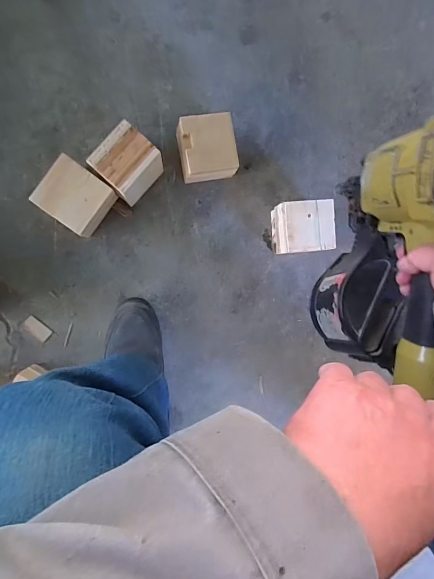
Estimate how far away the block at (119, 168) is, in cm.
61.7
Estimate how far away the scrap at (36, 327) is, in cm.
64.7
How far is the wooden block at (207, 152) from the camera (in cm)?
63.6
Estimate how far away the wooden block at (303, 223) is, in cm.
66.7
